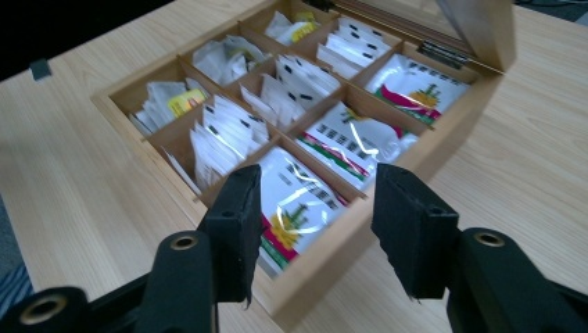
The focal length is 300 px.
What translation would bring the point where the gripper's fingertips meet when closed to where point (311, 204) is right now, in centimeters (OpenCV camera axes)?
(0.2, 1.6, 6.5)

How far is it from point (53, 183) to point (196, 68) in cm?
18.5

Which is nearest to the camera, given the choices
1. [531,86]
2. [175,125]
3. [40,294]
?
[40,294]

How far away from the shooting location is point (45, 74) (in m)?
0.395

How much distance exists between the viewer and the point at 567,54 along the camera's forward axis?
332 millimetres

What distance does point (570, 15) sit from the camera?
1447 millimetres

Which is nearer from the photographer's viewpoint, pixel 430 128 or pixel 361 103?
pixel 430 128

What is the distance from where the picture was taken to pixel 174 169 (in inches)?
7.72

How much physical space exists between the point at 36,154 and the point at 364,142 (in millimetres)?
340

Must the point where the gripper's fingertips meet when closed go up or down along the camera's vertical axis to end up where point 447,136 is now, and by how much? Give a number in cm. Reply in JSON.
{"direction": "up", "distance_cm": 2.6}

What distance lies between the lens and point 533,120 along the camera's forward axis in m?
0.285

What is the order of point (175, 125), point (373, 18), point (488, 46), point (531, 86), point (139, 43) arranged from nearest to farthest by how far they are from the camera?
point (488, 46) < point (175, 125) < point (373, 18) < point (531, 86) < point (139, 43)

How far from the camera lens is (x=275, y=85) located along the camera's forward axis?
241mm

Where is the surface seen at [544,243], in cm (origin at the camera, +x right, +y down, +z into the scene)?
(18.4, 5.7, 21.9)

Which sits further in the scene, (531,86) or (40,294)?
(531,86)

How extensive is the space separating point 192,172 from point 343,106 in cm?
12.6

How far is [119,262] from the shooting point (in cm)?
23.9

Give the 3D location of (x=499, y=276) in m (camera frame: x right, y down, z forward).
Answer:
(0.038, 0.020, 0.055)

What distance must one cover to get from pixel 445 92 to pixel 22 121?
1.461 ft

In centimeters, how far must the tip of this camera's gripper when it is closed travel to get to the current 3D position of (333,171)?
7.5

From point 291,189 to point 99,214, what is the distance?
0.634 ft

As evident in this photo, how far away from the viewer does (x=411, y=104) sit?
21.9 cm

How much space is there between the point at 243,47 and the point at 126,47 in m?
0.243

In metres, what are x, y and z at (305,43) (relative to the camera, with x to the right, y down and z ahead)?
(0.011, -0.109, 0.268)

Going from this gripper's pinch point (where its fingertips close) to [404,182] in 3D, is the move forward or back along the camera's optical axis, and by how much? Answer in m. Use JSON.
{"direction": "back", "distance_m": 0.029}

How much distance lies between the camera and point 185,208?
178 millimetres

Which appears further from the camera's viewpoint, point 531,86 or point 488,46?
point 531,86
